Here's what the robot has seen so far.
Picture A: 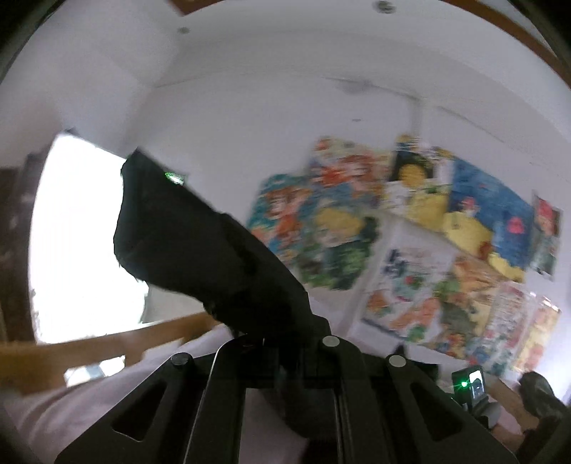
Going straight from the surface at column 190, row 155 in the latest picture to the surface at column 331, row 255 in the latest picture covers 0.903 metres.
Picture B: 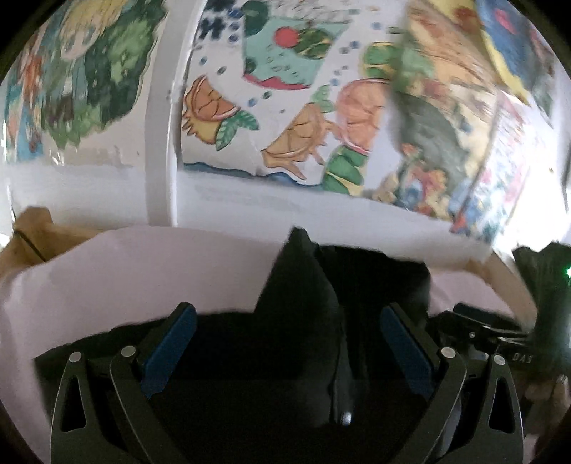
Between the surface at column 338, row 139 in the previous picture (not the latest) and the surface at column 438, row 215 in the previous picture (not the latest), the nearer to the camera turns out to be the surface at column 438, row 215 in the previous picture (not the latest).
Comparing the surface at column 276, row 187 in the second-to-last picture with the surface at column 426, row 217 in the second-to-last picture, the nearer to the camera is the surface at column 426, row 217 in the second-to-last picture.
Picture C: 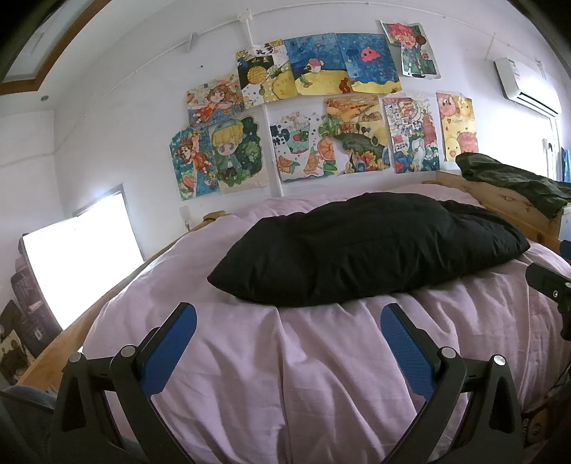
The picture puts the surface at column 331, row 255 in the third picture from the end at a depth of 0.772 metres.
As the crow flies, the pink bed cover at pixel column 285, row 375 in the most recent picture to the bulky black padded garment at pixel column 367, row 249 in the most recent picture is 0.162 metres.
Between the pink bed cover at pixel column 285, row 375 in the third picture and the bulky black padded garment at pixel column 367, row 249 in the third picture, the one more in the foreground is the pink bed cover.
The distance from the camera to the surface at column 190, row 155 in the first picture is 1.040 metres.
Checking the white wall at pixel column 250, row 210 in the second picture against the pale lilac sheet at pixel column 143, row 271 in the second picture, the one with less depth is the pale lilac sheet.
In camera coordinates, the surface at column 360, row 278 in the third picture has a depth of 0.234 metres.
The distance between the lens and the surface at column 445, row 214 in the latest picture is 0.247 metres.
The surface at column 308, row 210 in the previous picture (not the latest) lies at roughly 0.318 metres from the camera.
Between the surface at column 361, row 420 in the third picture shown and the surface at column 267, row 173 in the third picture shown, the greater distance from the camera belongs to the surface at column 267, row 173 in the third picture shown.
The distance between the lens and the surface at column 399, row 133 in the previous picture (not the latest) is 0.259 metres.
